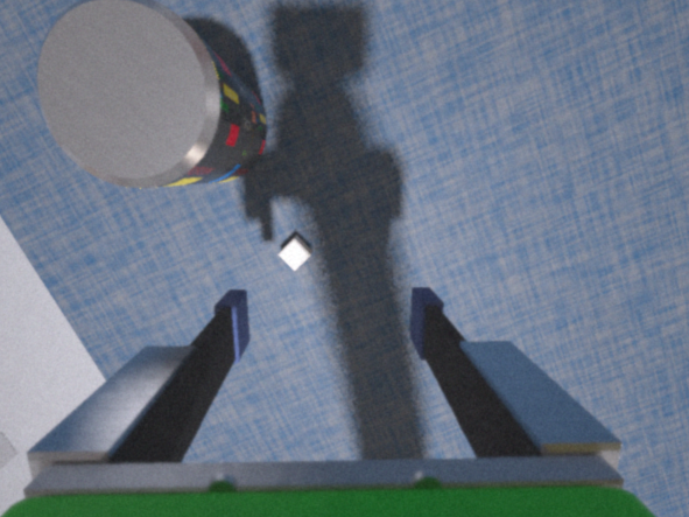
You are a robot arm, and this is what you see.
How far off is the spot at pixel (545, 260) from whoever took this picture?
Options: 65.1 centimetres | 100.8 centimetres | 42.0 centimetres | 27.1 centimetres
-> 27.1 centimetres
Check whether the distance from the camera to the spot at pixel (273, 64) exceeds 47 centimetres.
Options: Yes | No
-> No
How do the cube at pixel (295, 252) and the can at pixel (145, 96) compare, which is closer to the camera?
Options: the can | the cube
-> the can
Distance of the spot at pixel (276, 191) from the lens?
Options: 113.2 centimetres | 25.2 centimetres | 11.9 centimetres | 53.5 centimetres
-> 25.2 centimetres
For the log: distance between the spot at pixel (545, 260) and the cube at pixel (295, 252)?
Options: 5.8 centimetres | 3.2 centimetres | 18.9 centimetres | 10.5 centimetres
-> 18.9 centimetres
